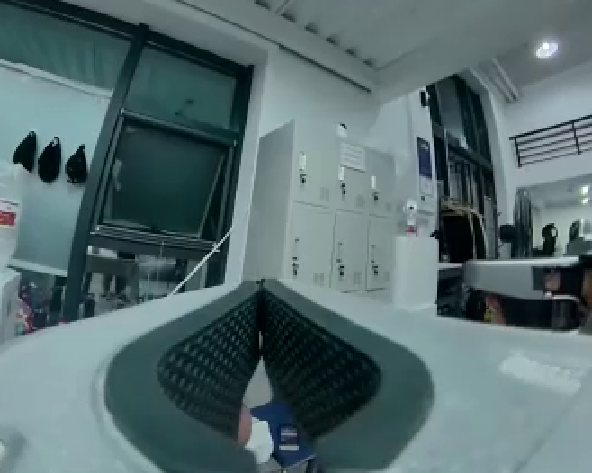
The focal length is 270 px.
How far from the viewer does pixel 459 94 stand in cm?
482.4

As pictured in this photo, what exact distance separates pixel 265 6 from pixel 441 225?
9.767 feet

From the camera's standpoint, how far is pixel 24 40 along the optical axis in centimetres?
98.5

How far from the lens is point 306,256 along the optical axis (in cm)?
143.2

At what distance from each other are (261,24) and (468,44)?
1691 mm

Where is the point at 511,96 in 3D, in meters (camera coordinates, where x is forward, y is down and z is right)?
(5.672, -3.209, 5.893)

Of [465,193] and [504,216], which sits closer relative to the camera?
[465,193]

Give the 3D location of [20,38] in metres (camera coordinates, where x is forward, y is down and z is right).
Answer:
(0.965, -1.203, -1.914)

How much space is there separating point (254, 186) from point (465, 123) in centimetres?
522.4

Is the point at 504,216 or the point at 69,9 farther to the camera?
the point at 504,216

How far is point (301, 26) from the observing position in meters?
1.767

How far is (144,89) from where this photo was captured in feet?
5.223

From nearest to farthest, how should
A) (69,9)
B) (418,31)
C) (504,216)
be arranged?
(69,9)
(418,31)
(504,216)

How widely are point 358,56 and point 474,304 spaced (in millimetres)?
3173

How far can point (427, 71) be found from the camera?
6.499ft

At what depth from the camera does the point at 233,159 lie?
1.891 meters

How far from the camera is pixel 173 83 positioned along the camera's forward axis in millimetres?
1707

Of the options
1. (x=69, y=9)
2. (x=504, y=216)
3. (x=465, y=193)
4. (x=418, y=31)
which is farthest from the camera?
(x=504, y=216)

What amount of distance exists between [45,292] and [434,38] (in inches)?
140.15

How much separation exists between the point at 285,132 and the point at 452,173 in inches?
147.49

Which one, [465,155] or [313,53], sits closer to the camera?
[313,53]

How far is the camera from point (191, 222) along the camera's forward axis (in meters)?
2.002

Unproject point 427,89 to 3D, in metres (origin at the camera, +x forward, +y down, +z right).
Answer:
(3.698, -2.181, 2.164)
